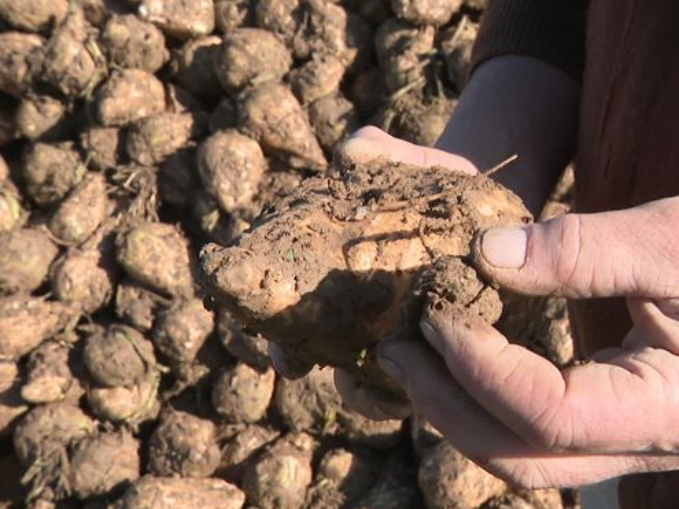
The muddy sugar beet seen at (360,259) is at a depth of 0.405 m.
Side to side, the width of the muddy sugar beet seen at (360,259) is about 0.071 m.
